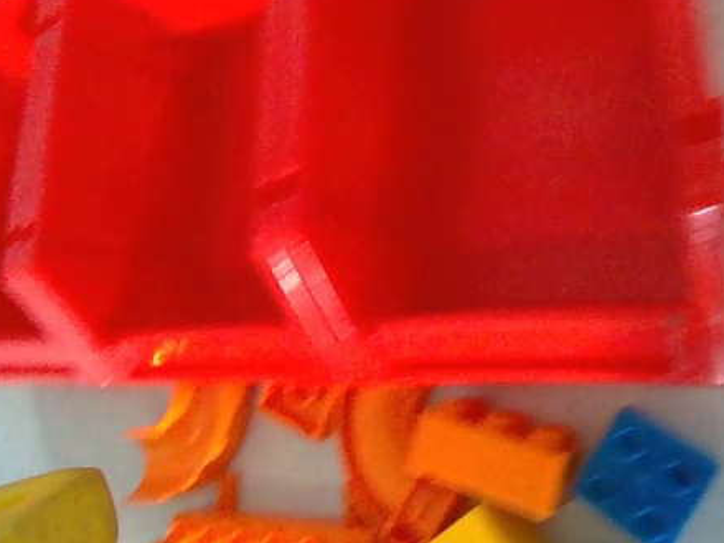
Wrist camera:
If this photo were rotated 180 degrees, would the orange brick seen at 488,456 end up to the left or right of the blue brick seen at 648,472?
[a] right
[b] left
a

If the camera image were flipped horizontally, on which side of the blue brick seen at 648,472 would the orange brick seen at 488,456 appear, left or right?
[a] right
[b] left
a

